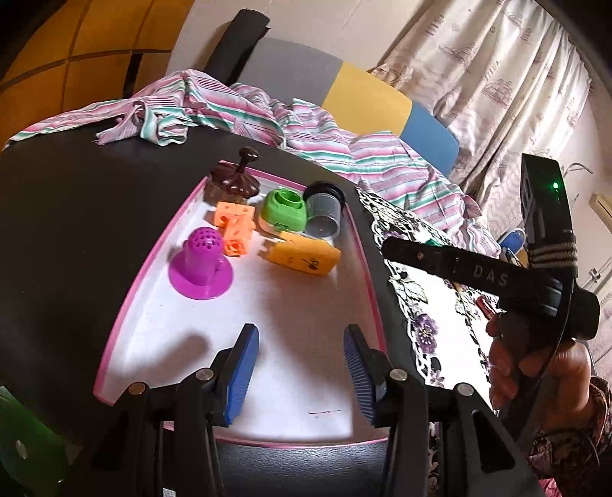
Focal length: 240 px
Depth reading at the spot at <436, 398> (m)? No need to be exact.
0.06 m
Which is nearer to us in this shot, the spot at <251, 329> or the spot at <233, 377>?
the spot at <233, 377>
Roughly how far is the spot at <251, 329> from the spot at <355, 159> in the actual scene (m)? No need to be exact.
0.75 m
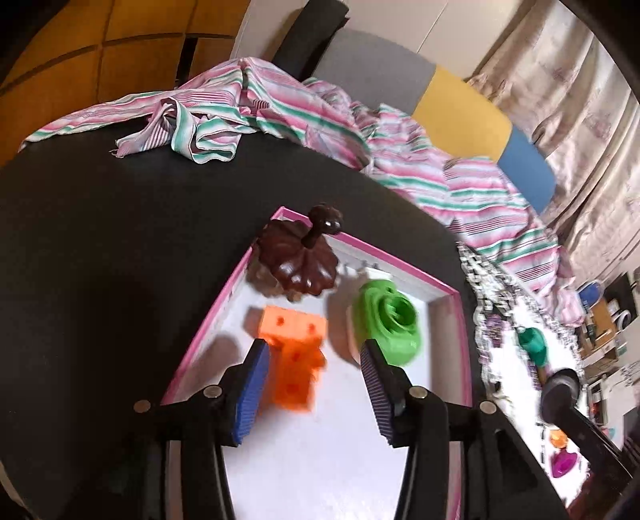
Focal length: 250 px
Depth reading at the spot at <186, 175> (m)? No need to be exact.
0.23 m
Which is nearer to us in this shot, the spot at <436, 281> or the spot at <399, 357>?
the spot at <399, 357>
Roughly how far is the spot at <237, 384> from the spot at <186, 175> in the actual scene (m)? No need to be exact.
0.24 m
